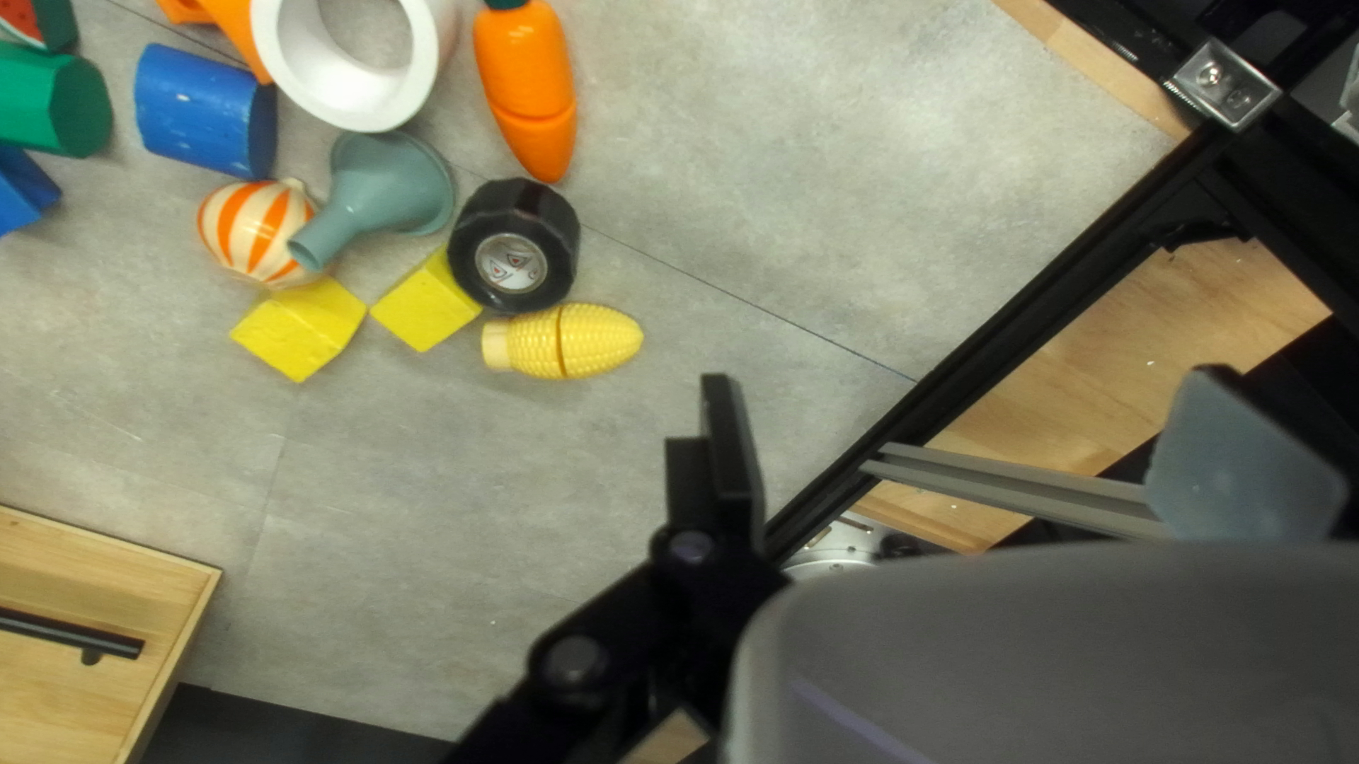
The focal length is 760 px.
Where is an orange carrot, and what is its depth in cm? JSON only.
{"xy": [531, 85], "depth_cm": 27.9}
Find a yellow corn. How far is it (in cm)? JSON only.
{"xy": [566, 342], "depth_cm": 36.2}
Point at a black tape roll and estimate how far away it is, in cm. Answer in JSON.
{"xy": [511, 247], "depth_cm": 32.9}
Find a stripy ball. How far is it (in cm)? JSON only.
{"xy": [256, 227], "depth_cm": 30.9}
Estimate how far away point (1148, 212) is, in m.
0.32
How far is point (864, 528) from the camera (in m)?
0.50
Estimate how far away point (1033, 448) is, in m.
0.44
